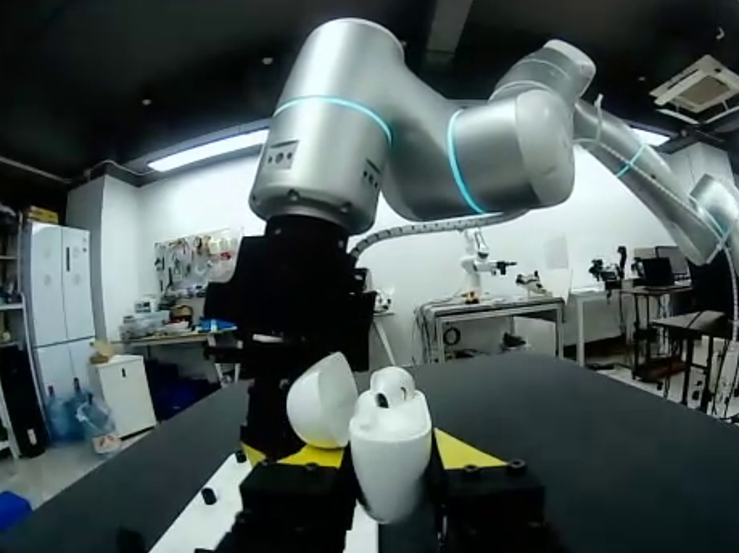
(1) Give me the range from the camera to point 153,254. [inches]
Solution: It's roughly 128.9 in from the lens.
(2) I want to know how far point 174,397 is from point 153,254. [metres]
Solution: Estimated: 1.711 m.
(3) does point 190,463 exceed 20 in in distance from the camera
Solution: no
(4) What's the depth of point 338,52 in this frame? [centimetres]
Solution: It's 22.6 cm away.
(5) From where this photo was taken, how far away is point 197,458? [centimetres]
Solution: I'd say 31.0 cm.
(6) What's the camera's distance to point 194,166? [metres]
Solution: Roughly 3.337 m from the viewpoint.
